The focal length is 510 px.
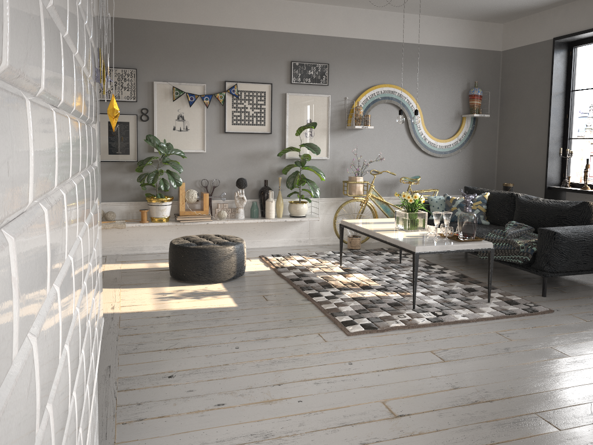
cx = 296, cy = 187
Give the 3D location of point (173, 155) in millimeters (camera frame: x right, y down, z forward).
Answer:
(-1420, -368, 5911)

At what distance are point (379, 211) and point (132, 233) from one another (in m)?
3.14

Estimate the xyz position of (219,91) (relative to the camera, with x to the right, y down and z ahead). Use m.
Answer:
(-0.90, -1.12, 6.02)

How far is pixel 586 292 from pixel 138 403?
3909mm

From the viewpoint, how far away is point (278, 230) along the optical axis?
6.39 m

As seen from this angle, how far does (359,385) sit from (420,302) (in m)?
1.54

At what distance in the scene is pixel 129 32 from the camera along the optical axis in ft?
18.5

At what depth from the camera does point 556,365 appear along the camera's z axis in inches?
118

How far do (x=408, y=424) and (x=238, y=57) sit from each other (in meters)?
4.70

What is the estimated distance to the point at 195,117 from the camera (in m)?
5.93

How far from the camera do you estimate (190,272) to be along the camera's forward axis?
4.60 m

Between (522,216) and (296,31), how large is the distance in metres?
3.34

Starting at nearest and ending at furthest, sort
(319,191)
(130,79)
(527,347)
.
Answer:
1. (527,347)
2. (130,79)
3. (319,191)

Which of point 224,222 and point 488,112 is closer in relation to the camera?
point 224,222

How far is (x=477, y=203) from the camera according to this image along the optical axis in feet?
19.0

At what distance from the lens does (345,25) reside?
644 centimetres

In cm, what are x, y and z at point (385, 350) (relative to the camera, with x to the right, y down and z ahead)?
(56, 102, 319)

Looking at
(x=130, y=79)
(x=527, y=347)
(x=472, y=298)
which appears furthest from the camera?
(x=130, y=79)

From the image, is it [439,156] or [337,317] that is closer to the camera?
[337,317]

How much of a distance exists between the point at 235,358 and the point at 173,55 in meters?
3.90

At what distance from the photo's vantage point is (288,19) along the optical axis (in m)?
6.20

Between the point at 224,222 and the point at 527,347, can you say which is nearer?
the point at 527,347

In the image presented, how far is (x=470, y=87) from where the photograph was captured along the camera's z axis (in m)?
7.10
